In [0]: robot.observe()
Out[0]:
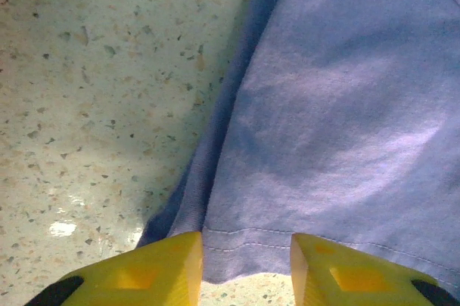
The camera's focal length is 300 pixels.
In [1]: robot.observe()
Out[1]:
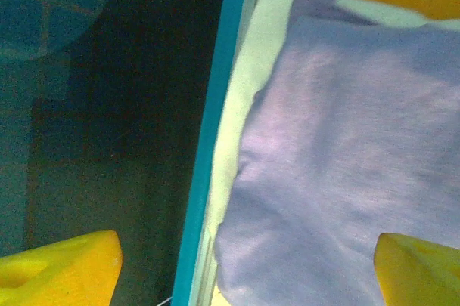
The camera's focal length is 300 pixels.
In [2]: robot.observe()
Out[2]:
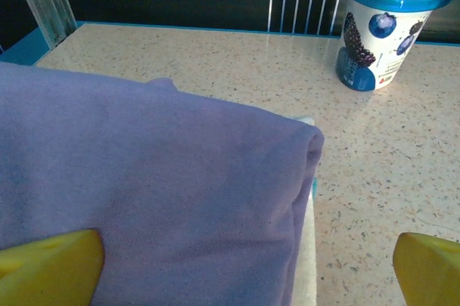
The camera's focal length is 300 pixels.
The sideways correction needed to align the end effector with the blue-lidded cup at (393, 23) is 0.125 m to the right.
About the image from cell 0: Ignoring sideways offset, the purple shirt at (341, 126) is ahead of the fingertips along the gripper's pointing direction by 0.038 m.
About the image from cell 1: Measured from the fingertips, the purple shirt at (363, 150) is 0.080 m away.
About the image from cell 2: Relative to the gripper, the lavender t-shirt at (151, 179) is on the left.
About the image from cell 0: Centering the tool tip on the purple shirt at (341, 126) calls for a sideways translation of 0.037 m to the right.
